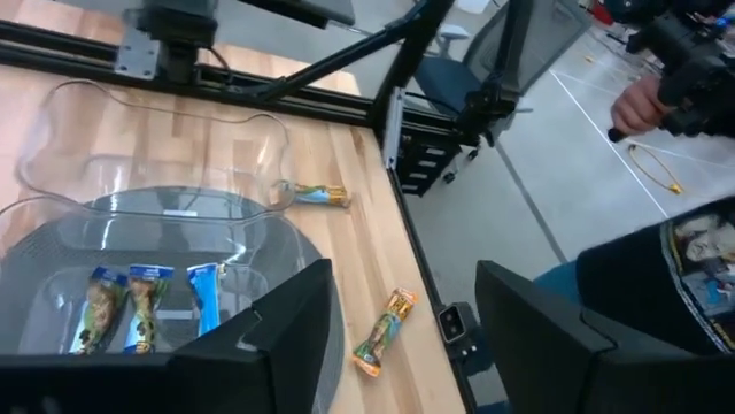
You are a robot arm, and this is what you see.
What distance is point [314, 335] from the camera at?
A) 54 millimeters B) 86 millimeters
B)
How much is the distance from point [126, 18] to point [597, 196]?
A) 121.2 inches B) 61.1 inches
A)
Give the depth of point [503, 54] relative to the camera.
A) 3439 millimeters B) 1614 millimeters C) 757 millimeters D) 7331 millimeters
C)
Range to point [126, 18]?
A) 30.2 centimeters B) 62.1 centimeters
B)
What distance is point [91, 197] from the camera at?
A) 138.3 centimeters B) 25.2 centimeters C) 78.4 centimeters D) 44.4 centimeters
D)
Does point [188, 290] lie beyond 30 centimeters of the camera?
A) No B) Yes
B)
